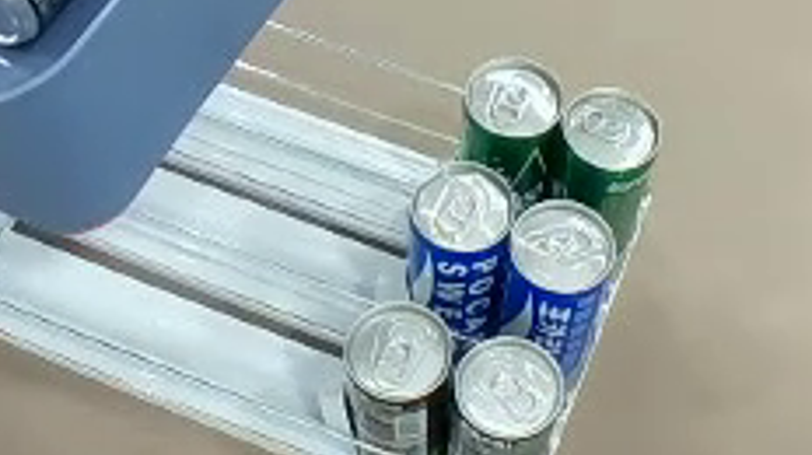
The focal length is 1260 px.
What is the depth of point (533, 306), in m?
0.613
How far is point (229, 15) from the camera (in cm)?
49.7
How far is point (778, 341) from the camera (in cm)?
75.6
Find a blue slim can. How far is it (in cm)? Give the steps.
Position in the image: (561, 243)
Opposite edges: (508, 275), (606, 300)
Size in pixels = √((606 - 508)² + (300 - 275)²) = 101 px
Physical size ≈ 5.0 cm
Depth = focal length × physical size / size in pixels = 1260 × 5.0 / 101 = 62.4 cm
